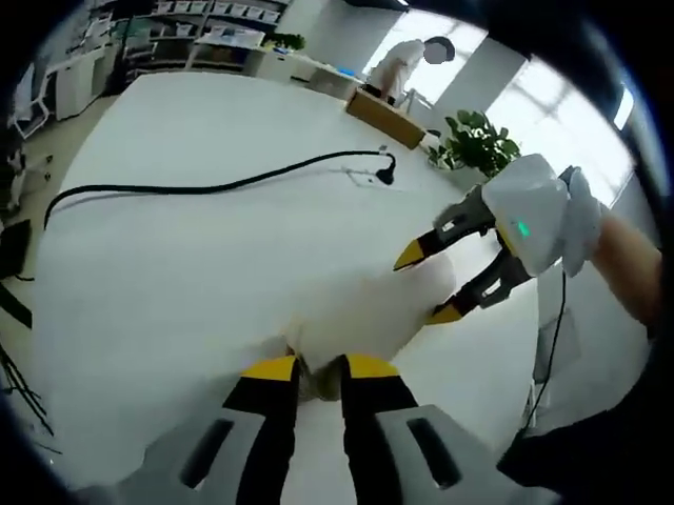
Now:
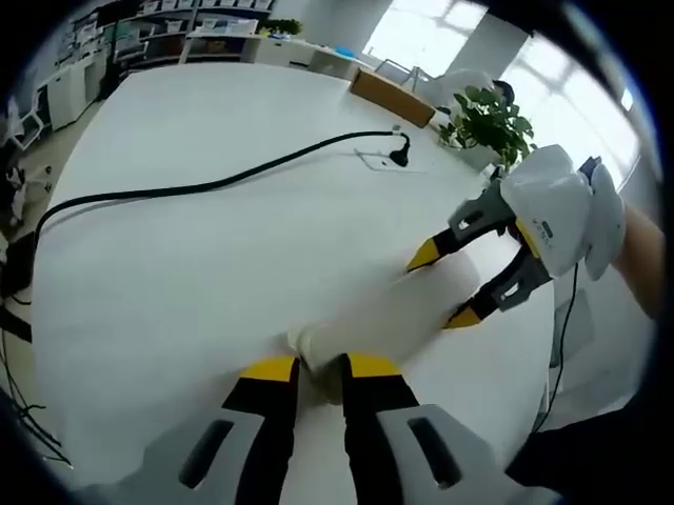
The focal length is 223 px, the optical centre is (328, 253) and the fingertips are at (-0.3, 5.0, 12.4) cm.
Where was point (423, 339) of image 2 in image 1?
[408, 335]
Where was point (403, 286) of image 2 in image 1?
[389, 287]
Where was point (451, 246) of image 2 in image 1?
[435, 247]
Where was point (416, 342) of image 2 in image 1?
[401, 339]
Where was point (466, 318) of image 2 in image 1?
[447, 314]
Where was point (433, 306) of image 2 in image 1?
[417, 304]
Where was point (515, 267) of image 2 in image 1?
[495, 267]
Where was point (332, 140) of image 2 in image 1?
[323, 157]
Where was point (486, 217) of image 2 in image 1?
[468, 220]
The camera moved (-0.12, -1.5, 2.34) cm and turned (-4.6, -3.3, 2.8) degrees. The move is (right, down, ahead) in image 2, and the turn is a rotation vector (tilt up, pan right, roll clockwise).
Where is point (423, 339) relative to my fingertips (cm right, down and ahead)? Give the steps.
In image 1: (408, 335)
Lens distortion: too large to triangulate
Depth ≈ 15.7 cm
Right of the camera ≈ 7.7 cm
Down from the camera ≈ 6.9 cm
Offset = (right, down, depth) − fingertips = (7.7, 6.9, 15.7) − (-0.3, 5.0, 12.4) = (8.0, 1.9, 3.3) cm
Between the fingers? no
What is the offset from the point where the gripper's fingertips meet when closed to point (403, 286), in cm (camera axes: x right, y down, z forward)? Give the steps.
In image 1: (389, 287)
Lens distortion: small
With the camera's turn undone = (389, 287) rotated by (4.6, 3.3, -2.8) degrees = (404, 266)
Parallax in y = 266 − 286 = -20 px
Pixels from centre = 266 − 253 = 13 px
Depth = (focal length × move down − pixels from centre × move ahead) / parallax = (223 × (-1.5) − 13 × 2.34) / (-20) = (-334.5 − 30.42) / (-20) = -364.92 / (-20) = 18.2 cm
Right of the camera ≈ 6.5 cm
Down from the camera ≈ 2.9 cm
Offset = (right, down, depth) − fingertips = (6.5, 2.9, 18.2) − (-0.3, 5.0, 12.4) = (6.8, -2.1, 5.8) cm
Between the fingers? no
